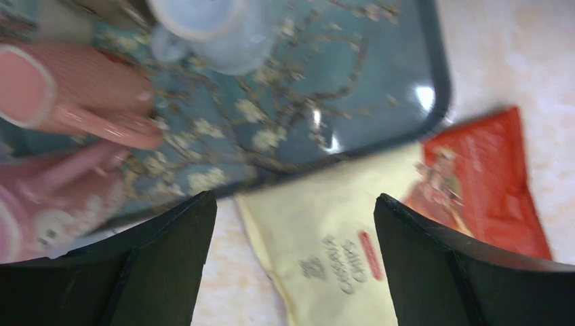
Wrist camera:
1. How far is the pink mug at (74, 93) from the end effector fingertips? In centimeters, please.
about 18.2 cm
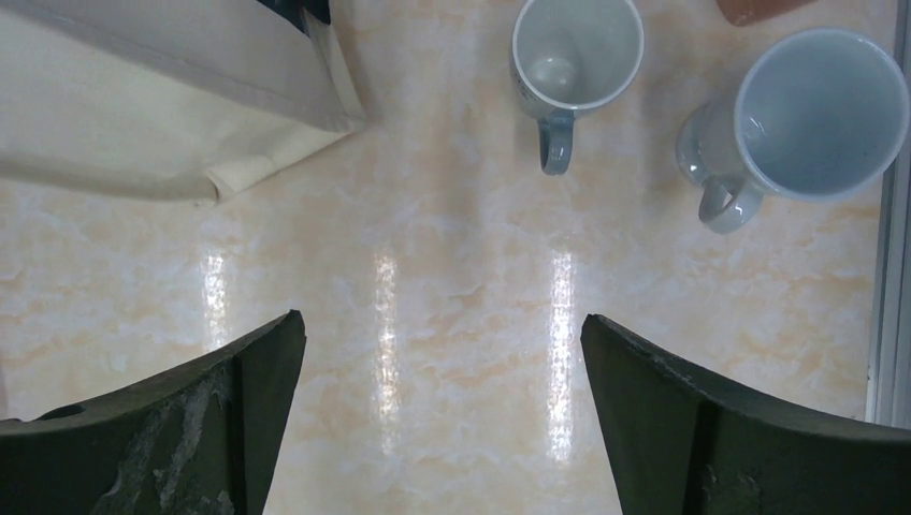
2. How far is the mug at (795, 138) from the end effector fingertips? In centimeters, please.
about 27.3 cm
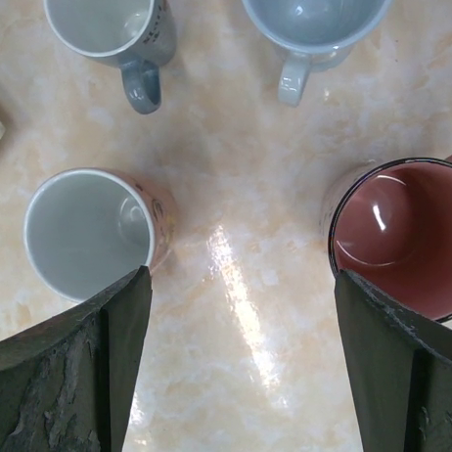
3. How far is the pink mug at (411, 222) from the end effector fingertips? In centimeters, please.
about 20.9 cm
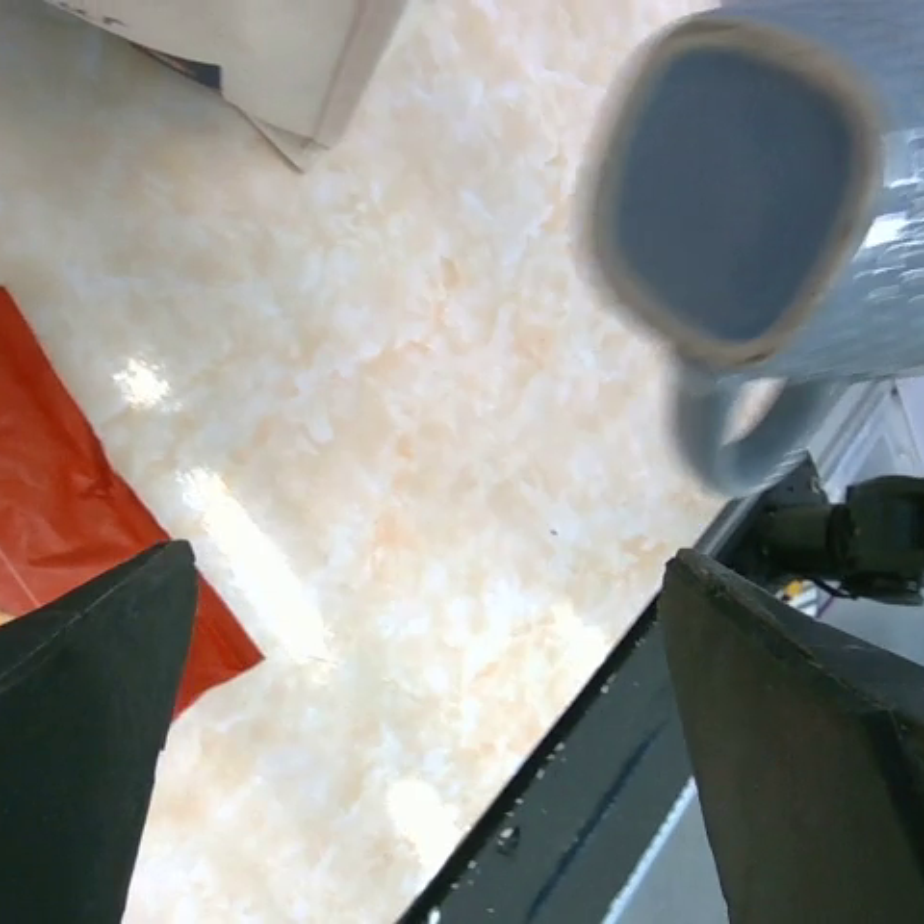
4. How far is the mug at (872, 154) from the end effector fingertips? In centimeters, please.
about 9.3 cm
